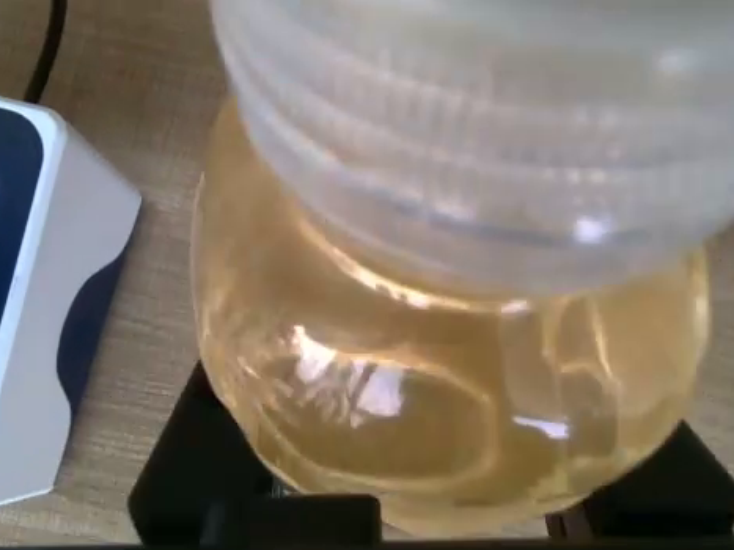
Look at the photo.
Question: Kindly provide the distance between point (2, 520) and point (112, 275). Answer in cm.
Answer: 8.0 cm.

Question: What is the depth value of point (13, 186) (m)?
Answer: 0.121 m.

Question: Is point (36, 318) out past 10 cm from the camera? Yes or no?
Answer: Yes.

